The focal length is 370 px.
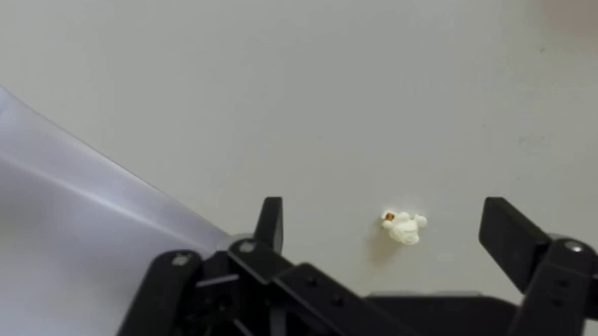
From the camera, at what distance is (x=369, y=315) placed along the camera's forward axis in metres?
0.077

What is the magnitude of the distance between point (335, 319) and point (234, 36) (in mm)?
145

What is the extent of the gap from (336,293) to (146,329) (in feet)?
0.142

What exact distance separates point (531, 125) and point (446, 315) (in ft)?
0.462

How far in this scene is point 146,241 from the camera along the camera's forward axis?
0.871 feet

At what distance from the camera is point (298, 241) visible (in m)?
0.247

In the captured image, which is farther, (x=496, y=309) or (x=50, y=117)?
(x=50, y=117)

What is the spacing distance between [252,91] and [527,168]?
154 millimetres

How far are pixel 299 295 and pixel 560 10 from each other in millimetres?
165

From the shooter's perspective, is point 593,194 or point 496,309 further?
point 593,194

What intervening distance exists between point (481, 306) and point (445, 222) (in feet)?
0.466

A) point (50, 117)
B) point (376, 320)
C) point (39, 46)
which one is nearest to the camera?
point (376, 320)

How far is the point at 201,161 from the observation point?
221 mm

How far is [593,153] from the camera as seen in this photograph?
18.9 centimetres

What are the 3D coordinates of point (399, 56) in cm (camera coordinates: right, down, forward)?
(4.8, -5.3, 17.5)

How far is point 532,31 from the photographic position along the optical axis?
0.533 feet

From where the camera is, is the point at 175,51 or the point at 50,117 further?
the point at 50,117

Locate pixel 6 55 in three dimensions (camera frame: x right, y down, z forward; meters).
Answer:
(-0.154, -0.059, 0.201)

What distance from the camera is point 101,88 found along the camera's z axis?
0.671 feet

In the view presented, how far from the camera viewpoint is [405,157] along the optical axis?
8.04 inches

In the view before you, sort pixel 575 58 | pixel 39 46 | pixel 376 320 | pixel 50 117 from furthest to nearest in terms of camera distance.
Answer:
1. pixel 50 117
2. pixel 39 46
3. pixel 575 58
4. pixel 376 320

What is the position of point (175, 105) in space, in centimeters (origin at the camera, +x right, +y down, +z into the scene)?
(-6.7, -3.4, 20.4)

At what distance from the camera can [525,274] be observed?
0.126 meters
